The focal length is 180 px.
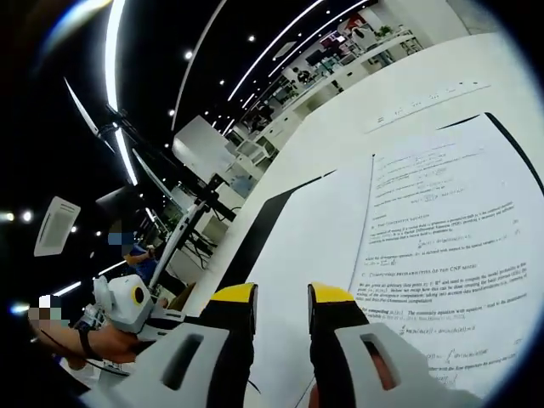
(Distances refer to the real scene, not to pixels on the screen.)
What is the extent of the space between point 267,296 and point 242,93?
580.2 cm

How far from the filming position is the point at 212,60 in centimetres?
271.0

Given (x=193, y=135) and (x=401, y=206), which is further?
(x=193, y=135)

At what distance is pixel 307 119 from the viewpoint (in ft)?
2.794

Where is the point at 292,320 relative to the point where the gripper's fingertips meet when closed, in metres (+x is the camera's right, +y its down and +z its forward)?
(0.009, 0.044, 0.021)

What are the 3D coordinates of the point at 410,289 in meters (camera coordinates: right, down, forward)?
(0.087, 0.054, 0.086)

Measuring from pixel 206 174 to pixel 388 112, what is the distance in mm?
4638

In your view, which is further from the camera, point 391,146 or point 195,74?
point 195,74

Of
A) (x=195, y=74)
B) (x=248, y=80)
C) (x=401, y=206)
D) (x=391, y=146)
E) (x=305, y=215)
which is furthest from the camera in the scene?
(x=248, y=80)

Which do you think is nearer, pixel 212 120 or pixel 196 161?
pixel 196 161

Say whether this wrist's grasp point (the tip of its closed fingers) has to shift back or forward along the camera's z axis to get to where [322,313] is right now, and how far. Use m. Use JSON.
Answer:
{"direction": "back", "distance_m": 0.050}

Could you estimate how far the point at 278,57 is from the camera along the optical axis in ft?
13.514

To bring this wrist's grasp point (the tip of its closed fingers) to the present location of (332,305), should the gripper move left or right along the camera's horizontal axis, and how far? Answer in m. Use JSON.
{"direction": "right", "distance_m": 0.024}

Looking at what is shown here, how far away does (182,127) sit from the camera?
4.116 meters

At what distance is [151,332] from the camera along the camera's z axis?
5.90 inches

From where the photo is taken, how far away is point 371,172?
199 mm

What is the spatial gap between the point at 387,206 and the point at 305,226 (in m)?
0.118

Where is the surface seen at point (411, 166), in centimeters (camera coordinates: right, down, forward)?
(14.1, -4.5, 14.9)

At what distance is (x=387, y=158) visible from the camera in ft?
0.619

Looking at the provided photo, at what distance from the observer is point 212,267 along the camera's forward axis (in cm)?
44.4

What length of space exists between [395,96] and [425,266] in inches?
15.42

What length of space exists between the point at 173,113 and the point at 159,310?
4297 mm

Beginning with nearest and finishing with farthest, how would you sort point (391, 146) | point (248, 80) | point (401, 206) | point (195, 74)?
point (401, 206) → point (391, 146) → point (195, 74) → point (248, 80)

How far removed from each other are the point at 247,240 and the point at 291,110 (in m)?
2.513

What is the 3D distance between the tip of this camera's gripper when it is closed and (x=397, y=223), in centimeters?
10.9

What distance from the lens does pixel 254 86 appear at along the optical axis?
15.039 feet

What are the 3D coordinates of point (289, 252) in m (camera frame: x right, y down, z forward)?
(0.014, 0.058, 0.232)
